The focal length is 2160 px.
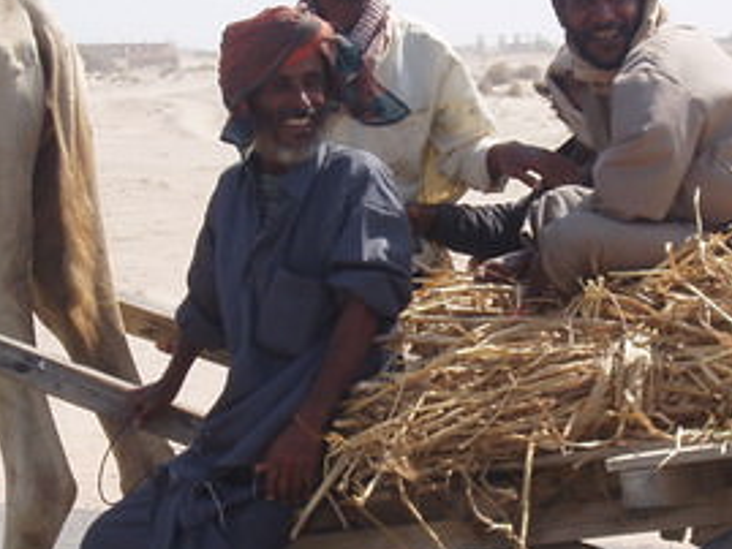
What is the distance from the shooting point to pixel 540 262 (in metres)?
4.93

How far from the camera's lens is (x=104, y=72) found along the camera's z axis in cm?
5743

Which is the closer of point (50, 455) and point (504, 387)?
point (504, 387)

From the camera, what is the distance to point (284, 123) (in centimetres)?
481

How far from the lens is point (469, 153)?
20.1ft

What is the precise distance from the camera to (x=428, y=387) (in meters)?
4.54

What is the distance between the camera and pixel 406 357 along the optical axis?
4696 millimetres

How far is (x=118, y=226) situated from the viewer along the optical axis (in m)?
20.3

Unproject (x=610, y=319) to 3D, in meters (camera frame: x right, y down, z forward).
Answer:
(0.51, 0.09, 4.48)

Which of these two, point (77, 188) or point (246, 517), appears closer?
point (246, 517)

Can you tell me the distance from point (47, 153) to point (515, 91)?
1134 inches

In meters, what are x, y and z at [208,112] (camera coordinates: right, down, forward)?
(-2.37, -2.43, 32.60)

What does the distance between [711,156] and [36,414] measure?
2084mm

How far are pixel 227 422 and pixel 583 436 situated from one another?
2.86 ft

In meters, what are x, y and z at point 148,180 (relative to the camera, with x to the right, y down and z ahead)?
(-2.31, -1.00, 23.03)

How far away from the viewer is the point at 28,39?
19.5 ft

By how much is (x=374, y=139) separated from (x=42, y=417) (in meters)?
1.22

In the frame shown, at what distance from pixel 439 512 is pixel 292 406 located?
16.3 inches

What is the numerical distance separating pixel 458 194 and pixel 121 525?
194cm

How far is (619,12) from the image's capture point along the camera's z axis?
5161mm

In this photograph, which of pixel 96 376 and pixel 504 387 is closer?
pixel 504 387
